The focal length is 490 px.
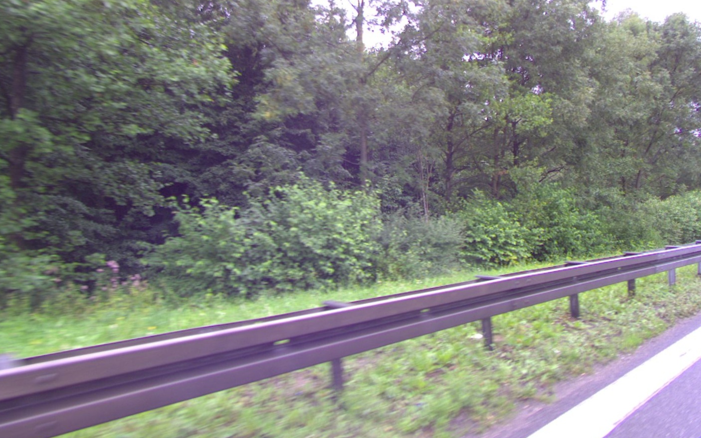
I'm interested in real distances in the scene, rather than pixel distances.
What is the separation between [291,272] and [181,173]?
14.3 metres

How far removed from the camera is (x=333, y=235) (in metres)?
9.87

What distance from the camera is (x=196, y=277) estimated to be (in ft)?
30.5

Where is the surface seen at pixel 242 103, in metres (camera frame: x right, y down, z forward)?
(-5.46, -5.58, 24.35)

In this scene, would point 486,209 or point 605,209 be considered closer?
point 486,209

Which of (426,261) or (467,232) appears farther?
(467,232)

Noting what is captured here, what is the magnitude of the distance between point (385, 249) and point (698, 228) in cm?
2419

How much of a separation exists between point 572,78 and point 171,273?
14.6 metres

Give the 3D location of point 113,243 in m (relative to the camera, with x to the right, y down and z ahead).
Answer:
(-10.52, 1.06, 21.25)

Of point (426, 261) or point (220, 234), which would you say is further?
point (426, 261)

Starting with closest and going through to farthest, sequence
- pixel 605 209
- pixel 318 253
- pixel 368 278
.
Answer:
pixel 318 253 < pixel 368 278 < pixel 605 209

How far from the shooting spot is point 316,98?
458 inches

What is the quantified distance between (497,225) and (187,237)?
9037mm

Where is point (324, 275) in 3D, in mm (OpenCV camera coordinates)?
(-576, 1175, 10649)

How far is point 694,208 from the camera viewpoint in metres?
27.4

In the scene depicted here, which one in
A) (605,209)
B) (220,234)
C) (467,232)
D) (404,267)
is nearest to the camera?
(220,234)

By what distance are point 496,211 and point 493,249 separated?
117 centimetres

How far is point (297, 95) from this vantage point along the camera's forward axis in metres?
10.6

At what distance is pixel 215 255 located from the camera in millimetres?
9366

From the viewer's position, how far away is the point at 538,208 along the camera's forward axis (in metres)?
16.3

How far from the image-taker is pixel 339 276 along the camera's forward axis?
418 inches

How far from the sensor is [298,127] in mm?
26488

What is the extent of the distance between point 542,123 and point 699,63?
1189 cm
